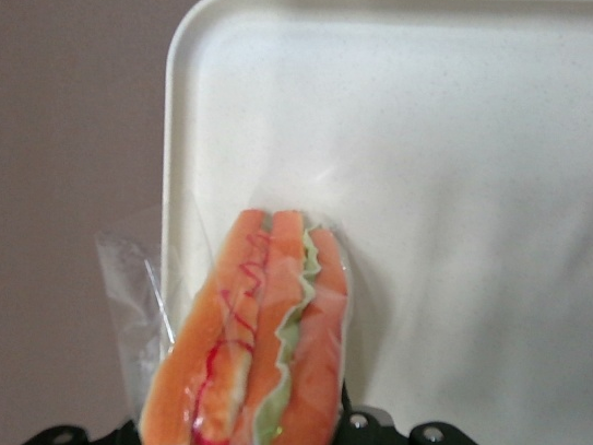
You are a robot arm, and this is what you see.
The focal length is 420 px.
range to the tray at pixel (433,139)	0.164 metres
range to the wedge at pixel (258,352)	0.111 metres
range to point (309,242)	0.157 metres
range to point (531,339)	0.165 metres
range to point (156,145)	0.203 metres
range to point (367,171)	0.173 metres
